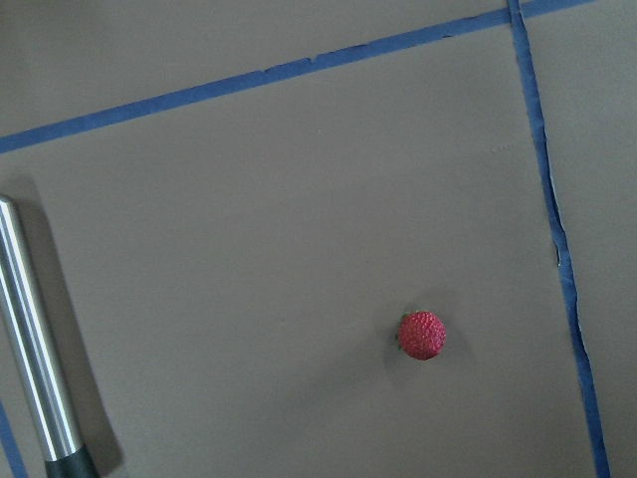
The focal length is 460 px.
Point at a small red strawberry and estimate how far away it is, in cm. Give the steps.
Location: (421, 333)
Edge pixels: (416, 357), (427, 312)
Span in the image = √((427 − 416)² + (357 − 312)²) = 46 px
Physical span ≈ 3.0 cm
Distance from the camera = focal length × physical span / span in the image = 460 × 3.0 / 46 = 30.0 cm
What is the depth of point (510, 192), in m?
0.307
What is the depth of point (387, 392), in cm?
32.1
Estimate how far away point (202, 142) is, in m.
0.299
